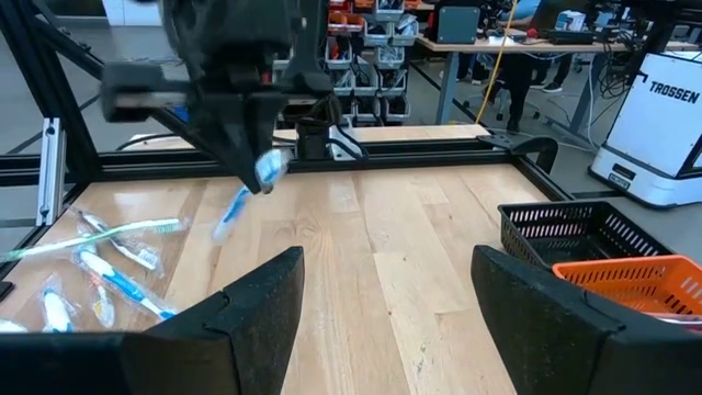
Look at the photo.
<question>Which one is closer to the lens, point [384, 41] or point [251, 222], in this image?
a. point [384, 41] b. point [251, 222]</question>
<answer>b</answer>
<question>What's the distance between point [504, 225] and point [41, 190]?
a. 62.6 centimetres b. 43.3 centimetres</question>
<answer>a</answer>
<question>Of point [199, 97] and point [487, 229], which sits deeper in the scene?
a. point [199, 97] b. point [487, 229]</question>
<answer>b</answer>
